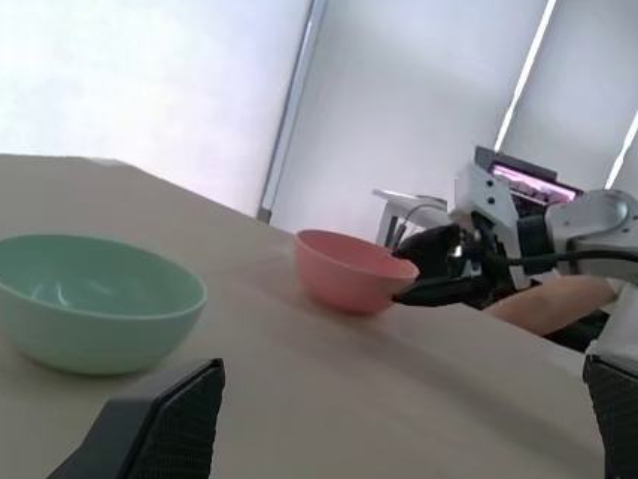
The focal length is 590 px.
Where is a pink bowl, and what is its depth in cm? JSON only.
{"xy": [348, 272], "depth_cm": 55.8}
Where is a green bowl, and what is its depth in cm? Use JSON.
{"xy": [91, 300], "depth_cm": 42.9}
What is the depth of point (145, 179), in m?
0.916
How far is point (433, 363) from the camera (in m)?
0.534
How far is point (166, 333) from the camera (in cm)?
35.8
